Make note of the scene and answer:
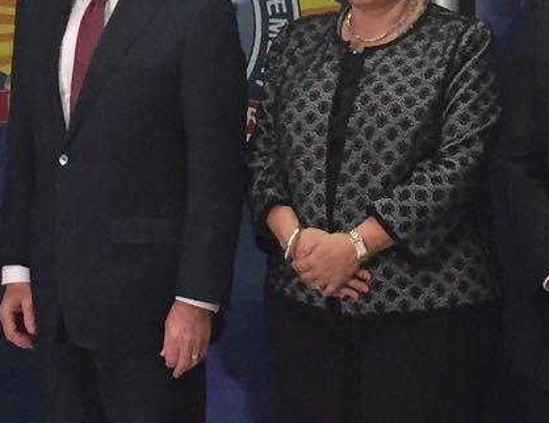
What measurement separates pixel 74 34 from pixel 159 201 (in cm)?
38

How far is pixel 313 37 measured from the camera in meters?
3.07

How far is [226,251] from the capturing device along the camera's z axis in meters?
2.99

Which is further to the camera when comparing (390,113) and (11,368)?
(11,368)

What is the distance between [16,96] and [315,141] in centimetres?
64

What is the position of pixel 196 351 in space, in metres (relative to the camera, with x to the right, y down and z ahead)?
(-0.14, 0.26, 3.02)

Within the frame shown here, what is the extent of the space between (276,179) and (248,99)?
0.47 metres

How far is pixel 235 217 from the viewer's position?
3.02 m

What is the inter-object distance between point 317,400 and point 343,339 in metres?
0.13

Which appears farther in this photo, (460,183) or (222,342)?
(222,342)

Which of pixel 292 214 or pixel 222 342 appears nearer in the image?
pixel 292 214

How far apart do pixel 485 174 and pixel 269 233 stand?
407mm

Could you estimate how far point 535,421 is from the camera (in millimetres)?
2879

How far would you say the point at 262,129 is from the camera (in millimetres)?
3095

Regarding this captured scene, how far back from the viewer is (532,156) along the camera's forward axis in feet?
9.31

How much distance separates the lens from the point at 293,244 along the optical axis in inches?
115

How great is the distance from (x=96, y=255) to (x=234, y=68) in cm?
43

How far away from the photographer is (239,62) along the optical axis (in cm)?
309

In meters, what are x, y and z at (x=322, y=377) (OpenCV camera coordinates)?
(0.09, 0.30, 2.97)

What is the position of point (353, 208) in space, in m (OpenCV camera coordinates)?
(0.14, -0.01, 2.91)

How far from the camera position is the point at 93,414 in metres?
3.18
